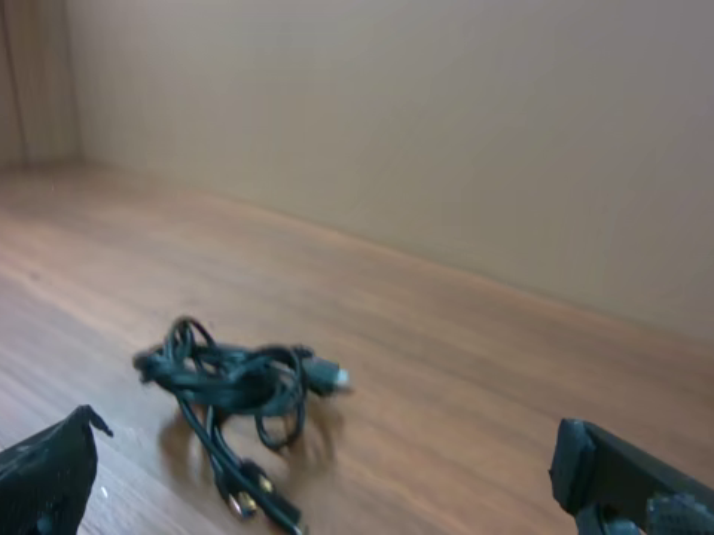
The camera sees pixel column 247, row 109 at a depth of 75 cm.
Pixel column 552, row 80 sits 54 cm from the camera.
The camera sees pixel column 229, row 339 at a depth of 45 cm.
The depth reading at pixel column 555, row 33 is 52 cm.
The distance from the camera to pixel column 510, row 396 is 43 cm.
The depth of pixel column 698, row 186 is 51 cm.
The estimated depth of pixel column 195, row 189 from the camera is 84 cm.
